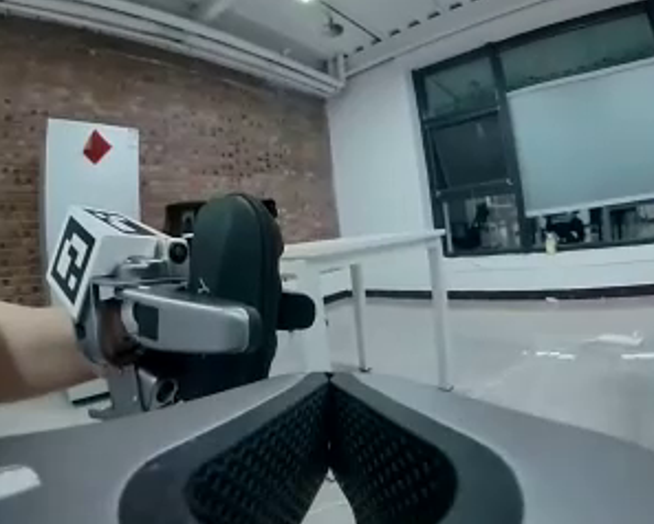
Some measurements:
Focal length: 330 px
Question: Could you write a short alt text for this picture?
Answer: A hand-held gripper device with a black-and-white marker holds a dark rounded case in a room with a brick wall and a white table.

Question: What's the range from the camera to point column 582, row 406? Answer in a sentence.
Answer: Point column 582, row 406 sits about 1.23 m away.

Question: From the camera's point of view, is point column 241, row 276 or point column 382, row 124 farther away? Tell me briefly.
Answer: point column 382, row 124

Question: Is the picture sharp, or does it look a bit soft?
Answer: It looks a bit soft, with fine details slightly blurred.

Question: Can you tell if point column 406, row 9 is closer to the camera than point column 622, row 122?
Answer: no

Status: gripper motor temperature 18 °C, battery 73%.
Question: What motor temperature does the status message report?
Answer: 18 °C

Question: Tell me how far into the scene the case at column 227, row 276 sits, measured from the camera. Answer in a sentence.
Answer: That's 0.19 m.

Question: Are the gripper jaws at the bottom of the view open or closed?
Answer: Closed, with the tips together

